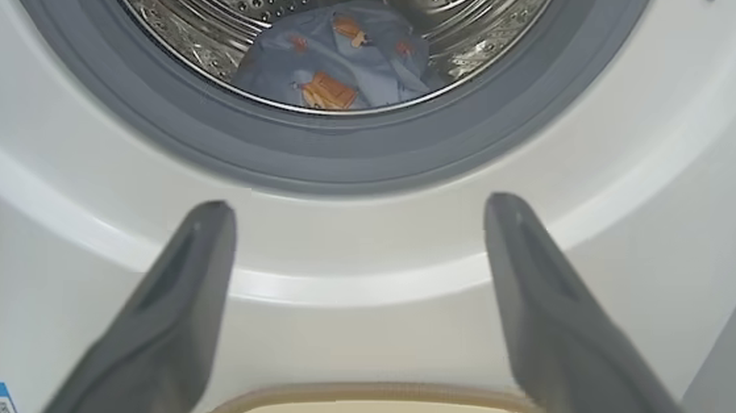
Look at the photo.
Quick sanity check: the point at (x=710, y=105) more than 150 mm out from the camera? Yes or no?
yes

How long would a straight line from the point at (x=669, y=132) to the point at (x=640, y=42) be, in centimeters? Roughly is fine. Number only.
6

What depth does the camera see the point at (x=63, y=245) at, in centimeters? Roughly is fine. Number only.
38

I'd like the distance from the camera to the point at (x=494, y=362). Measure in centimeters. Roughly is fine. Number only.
47

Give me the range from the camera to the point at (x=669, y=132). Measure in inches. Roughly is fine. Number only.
15

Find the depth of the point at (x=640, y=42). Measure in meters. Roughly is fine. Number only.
0.34

